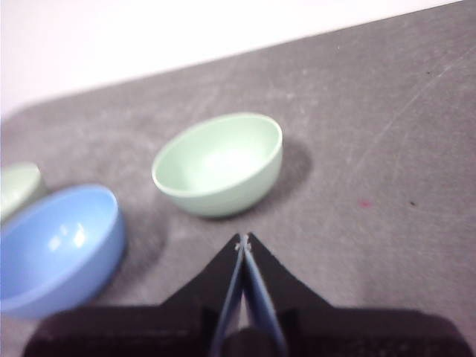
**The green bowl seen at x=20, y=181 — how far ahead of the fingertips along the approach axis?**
30.1 cm

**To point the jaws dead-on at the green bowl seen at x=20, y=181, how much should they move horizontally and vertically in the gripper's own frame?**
left by 29.6 cm, down by 9.5 cm

